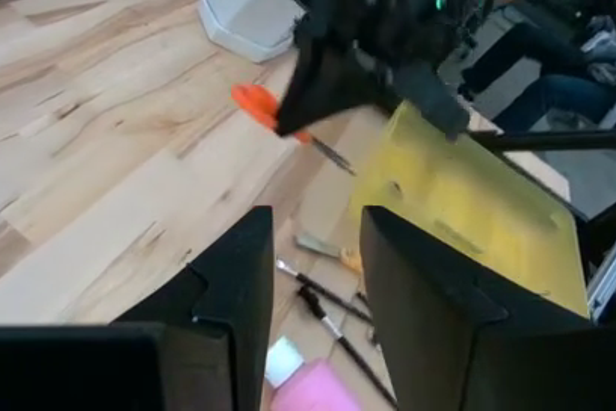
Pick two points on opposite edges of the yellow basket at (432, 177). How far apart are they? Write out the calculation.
Physical size ≈ 26.8 cm
Edges: (370, 157), (578, 245)
Apparent size = sqrt((578 - 370)^2 + (245 - 157)^2) = 226 px
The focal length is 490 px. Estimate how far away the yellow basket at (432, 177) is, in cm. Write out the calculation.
Distance from the camera = focal length * physical size / apparent size = 490 * 26.8 / 226 = 58.1 cm
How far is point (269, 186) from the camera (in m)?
0.486
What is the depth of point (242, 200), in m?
0.459
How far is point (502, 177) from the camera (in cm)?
64.6
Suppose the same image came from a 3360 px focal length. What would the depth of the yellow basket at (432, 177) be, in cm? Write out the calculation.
Distance from the camera = focal length * physical size / apparent size = 3360 * 26.8 / 226 = 398.4 cm
